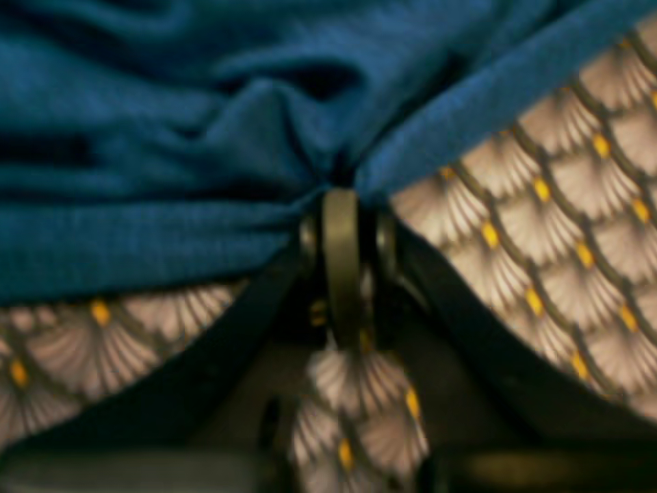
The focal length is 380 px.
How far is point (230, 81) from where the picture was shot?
10.9 cm

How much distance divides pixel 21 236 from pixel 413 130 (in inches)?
4.21

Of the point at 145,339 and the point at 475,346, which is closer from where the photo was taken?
the point at 475,346

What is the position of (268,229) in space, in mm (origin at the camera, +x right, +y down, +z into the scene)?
(-16, -5, 107)

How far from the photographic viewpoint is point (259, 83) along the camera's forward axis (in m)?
0.106

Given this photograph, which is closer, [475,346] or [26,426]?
[475,346]

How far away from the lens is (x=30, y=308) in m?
0.113

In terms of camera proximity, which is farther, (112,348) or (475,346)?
(112,348)

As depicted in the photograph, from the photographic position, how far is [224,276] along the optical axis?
0.359 ft

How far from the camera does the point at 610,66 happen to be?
0.392 ft

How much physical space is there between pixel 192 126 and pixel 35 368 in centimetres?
8.2

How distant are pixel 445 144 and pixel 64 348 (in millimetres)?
126

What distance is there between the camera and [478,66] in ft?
0.366

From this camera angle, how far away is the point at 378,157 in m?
0.106

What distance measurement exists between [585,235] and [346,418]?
0.101 m

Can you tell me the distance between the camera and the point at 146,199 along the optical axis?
0.108 m

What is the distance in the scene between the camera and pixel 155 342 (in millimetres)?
115

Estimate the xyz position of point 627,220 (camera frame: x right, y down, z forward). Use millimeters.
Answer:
(105, -9, 122)

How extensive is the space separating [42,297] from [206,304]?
0.136ft

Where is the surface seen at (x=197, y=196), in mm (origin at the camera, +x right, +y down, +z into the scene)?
(-36, -14, 109)

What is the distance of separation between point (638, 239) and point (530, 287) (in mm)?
45
